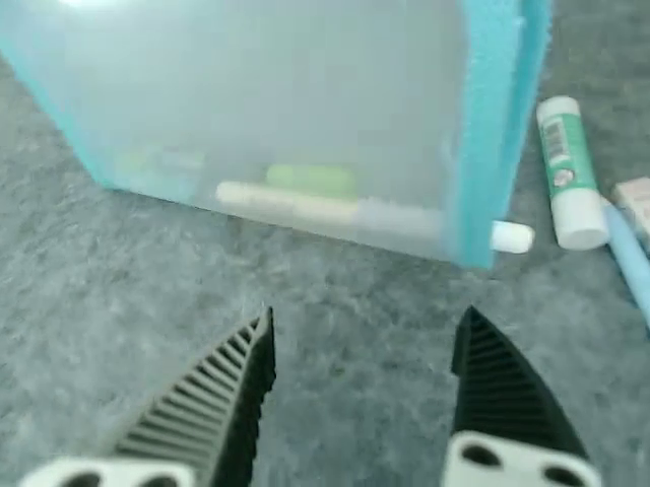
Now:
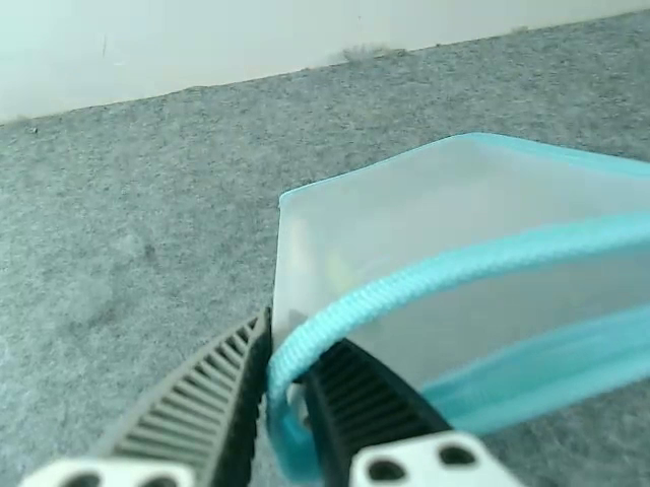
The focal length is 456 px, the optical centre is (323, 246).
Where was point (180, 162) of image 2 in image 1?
out of view
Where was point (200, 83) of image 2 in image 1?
out of view
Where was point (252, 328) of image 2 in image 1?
on the gripper
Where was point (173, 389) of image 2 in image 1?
on the gripper
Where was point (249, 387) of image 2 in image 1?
on the gripper
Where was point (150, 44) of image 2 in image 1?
out of view
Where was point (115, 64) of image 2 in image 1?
out of view
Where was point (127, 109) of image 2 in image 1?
out of view
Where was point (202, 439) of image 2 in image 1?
on the gripper
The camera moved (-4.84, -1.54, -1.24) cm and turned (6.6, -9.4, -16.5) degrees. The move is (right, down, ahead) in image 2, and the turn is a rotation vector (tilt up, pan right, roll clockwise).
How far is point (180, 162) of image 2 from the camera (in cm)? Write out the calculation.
Same point in image 1: out of view, so can't triangulate
Depth ~ 31.6 cm
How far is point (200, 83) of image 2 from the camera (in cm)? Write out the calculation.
Same point in image 1: out of view, so can't triangulate
Depth ~ 38.1 cm
